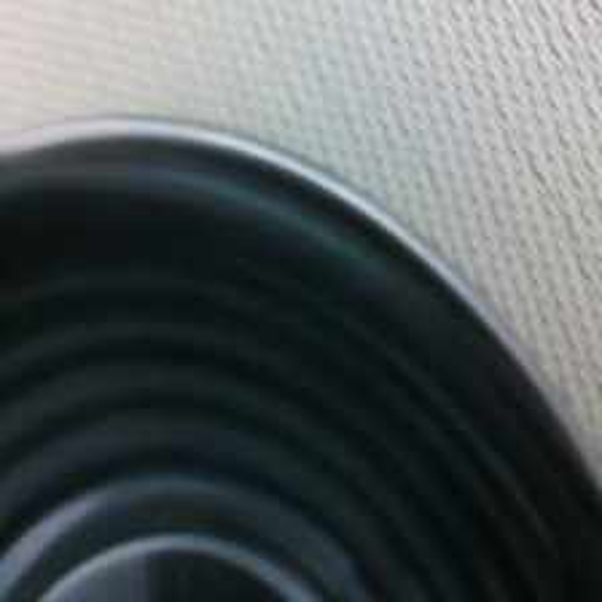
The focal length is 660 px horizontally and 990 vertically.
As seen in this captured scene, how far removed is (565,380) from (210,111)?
6.7 cm

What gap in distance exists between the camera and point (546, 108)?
0.110 m

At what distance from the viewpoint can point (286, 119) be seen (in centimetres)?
11.5

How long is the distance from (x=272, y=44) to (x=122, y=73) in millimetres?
27

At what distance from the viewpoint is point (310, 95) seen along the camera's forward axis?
0.376ft

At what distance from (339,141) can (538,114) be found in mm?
33

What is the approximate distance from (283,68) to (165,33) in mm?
22

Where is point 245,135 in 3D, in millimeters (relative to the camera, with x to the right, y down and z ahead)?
(-11, -19, 115)

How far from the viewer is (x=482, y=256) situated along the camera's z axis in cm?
11.1

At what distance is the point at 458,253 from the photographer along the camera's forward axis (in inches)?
4.38

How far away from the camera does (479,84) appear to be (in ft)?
0.366

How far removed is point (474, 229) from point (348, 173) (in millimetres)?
22

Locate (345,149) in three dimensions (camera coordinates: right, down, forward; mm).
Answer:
(6, -18, 114)

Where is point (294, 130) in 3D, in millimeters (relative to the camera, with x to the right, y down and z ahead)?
(-3, -20, 115)

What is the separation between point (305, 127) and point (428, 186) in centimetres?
2.2

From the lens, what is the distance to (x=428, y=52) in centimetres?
11.3

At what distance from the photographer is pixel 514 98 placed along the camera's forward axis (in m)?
0.111

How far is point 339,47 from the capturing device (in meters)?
0.114
